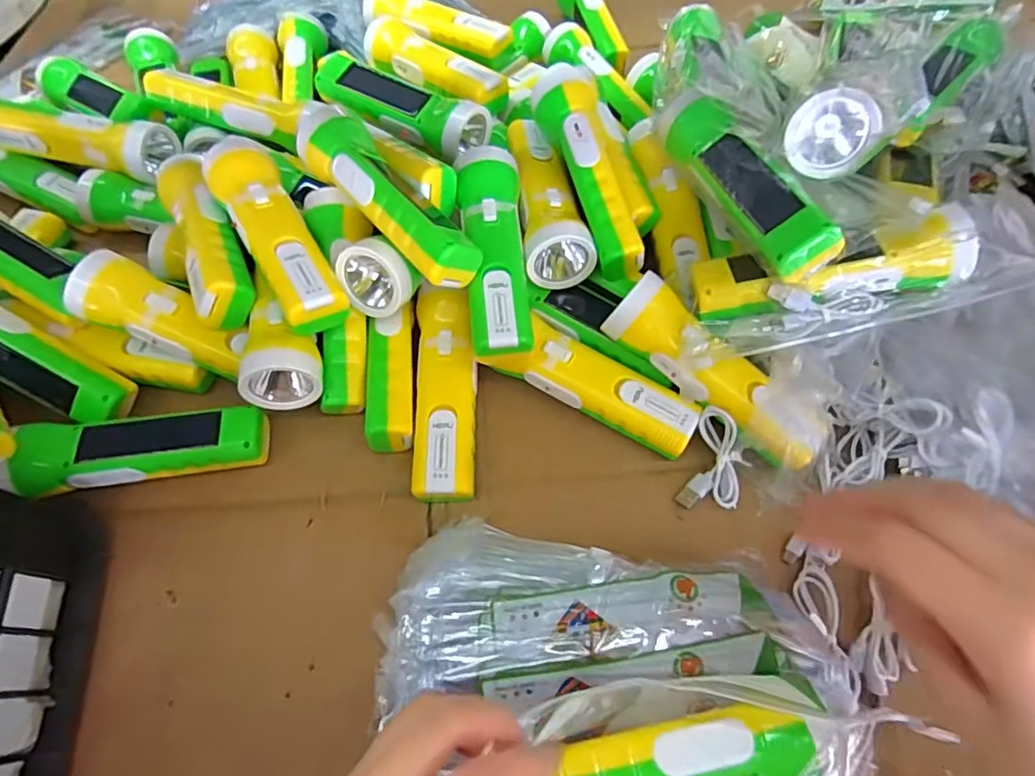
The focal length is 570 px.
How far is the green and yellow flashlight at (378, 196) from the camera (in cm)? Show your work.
Endpoints: (300, 111), (476, 276)
Actual size: about 17.2 cm
Apparent size = sqrt((476 - 300)^2 + (276 - 111)^2) = 241 px
Depth = focal length * actual size / apparent size = 570 * 17.2 / 241 = 40.7 cm
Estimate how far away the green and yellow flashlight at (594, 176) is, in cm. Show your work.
Endpoints: (559, 63), (627, 288)
Actual size: about 18.3 cm
Apparent size = sqrt((627 - 559)^2 + (288 - 63)^2) = 235 px
Depth = focal length * actual size / apparent size = 570 * 18.3 / 235 = 44.4 cm
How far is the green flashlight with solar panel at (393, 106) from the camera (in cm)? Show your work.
Endpoints: (314, 75), (488, 143)
Actual size: about 16.8 cm
Apparent size = sqrt((488 - 314)^2 + (143 - 75)^2) = 187 px
Depth = focal length * actual size / apparent size = 570 * 16.8 / 187 = 51.2 cm
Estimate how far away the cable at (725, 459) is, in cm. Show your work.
Endpoints: (717, 407), (686, 509)
Actual size: about 7.4 cm
Apparent size = sqrt((717 - 686)^2 + (509 - 407)^2) = 107 px
Depth = focal length * actual size / apparent size = 570 * 7.4 / 107 = 39.4 cm
